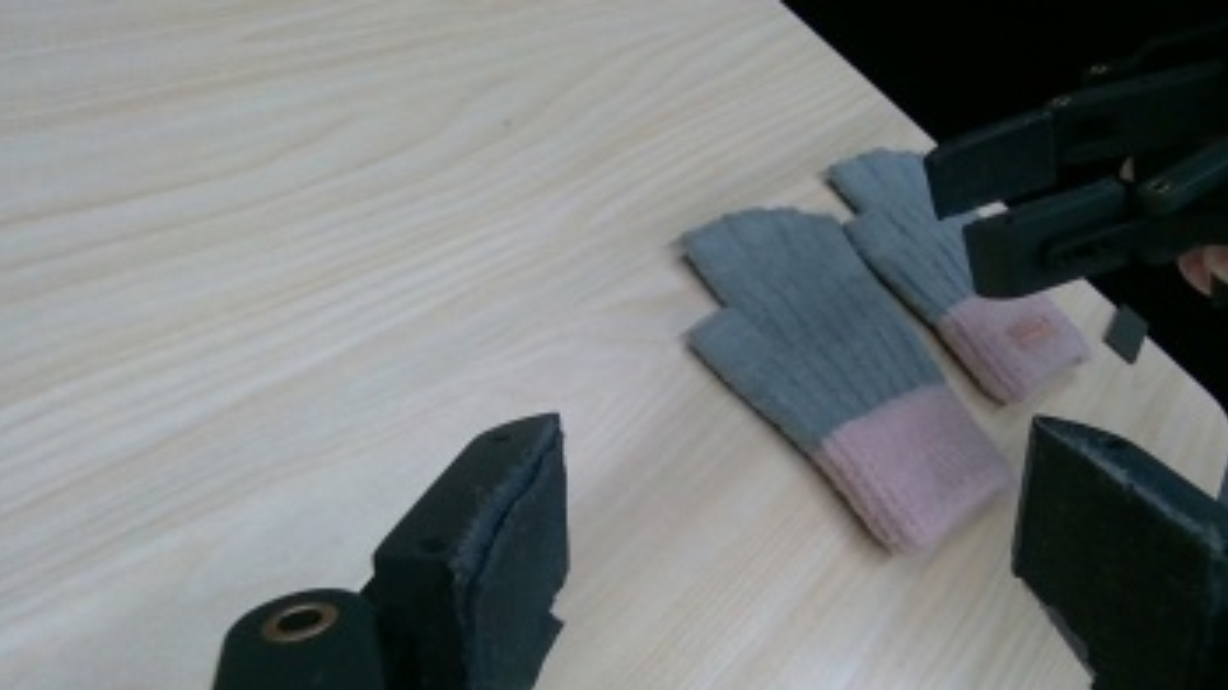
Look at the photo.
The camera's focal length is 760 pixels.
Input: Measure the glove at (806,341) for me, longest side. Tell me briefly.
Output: It's about 15.4cm long.
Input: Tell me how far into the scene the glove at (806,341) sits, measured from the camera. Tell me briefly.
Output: Depth: 30.1cm.
